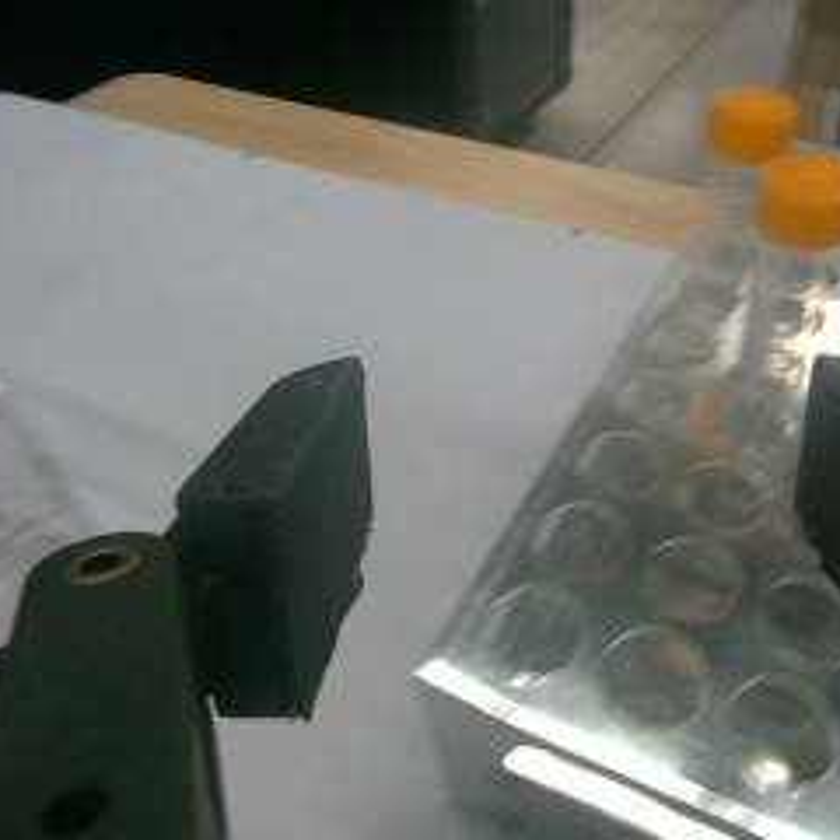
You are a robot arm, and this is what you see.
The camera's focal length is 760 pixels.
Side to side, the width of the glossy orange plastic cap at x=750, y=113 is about 0.02 meters.
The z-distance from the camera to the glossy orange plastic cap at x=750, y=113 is 0.18 meters.
